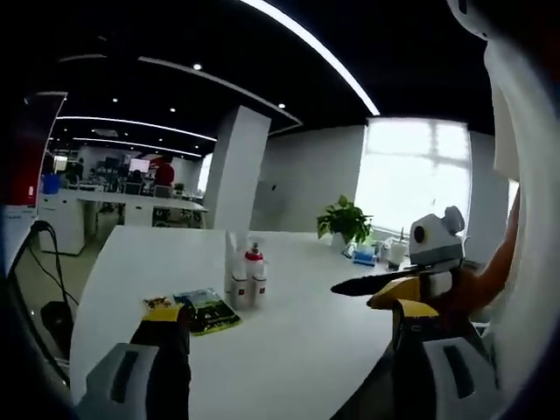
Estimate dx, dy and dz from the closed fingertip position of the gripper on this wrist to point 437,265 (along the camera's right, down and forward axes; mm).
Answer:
(186, 3, 43)

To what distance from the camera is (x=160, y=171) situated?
3024mm

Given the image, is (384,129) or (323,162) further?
(323,162)

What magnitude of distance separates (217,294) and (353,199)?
2.50 m

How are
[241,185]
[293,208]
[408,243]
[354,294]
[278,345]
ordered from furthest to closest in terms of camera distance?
1. [293,208]
2. [241,185]
3. [408,243]
4. [278,345]
5. [354,294]

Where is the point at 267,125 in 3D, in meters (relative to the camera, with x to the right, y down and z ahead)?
(-0.362, -1.659, 2.887)

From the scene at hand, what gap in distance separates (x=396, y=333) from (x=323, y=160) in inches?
123.47

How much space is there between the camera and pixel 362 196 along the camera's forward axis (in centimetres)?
251.1

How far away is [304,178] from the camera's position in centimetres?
317.4

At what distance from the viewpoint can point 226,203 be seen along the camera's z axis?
2709 millimetres

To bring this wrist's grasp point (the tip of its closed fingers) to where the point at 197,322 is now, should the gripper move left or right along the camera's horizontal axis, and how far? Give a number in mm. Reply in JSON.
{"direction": "left", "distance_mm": 172}

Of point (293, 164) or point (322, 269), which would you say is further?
point (293, 164)

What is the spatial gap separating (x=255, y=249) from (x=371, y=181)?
8.068ft

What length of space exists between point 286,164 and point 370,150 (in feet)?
5.35

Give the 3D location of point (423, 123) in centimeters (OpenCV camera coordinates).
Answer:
(192.8, -139.9, 184.6)

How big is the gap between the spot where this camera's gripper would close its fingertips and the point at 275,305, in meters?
0.34

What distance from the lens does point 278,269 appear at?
692 millimetres

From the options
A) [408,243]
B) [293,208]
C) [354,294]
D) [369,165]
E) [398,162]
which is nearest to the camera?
[354,294]

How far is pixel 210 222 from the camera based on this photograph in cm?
272.5

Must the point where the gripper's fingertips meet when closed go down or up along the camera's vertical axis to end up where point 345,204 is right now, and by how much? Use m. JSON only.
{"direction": "up", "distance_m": 0.173}

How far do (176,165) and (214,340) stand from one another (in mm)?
5750

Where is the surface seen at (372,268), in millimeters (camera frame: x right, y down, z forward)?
(443, 246, 887)

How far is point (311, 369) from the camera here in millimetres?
227

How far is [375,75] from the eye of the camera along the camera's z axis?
1.61 metres

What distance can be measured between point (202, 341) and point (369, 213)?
8.385ft

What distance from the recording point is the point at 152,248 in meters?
0.57
